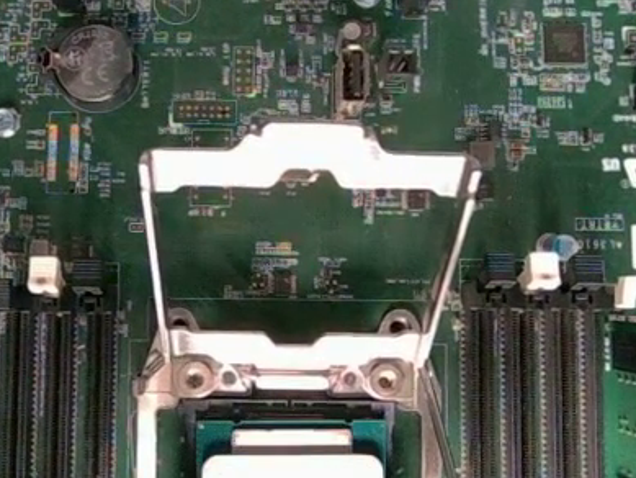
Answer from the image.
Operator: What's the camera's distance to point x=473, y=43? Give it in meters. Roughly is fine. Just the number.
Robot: 0.17
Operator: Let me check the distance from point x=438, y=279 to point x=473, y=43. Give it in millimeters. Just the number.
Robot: 63
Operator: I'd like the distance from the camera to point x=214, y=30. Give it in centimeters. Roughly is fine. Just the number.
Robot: 17
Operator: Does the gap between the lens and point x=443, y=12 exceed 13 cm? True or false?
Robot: true
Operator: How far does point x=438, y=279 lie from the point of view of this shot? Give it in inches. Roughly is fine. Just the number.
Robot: 7
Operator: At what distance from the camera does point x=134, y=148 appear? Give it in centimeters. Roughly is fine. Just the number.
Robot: 16
